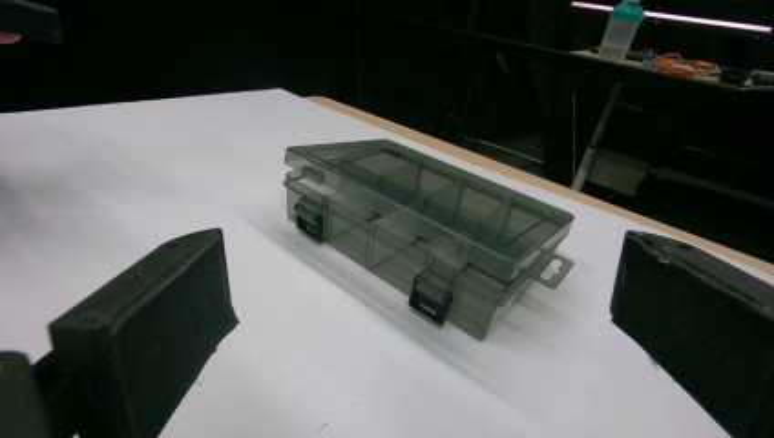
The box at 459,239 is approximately 19.7 centimeters in width.
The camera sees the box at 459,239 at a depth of 23.3 centimeters.
